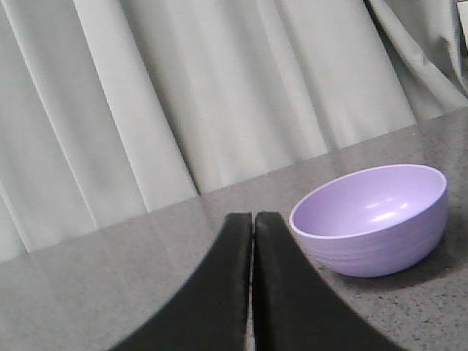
How far past the fingertips, in the pointing direction, is the bowl at (373, 221)? In centimeters, please. -> 29.3 centimetres.
Check whether the bowl at (373, 221) lies right of the TCP. Return a boolean. -> True
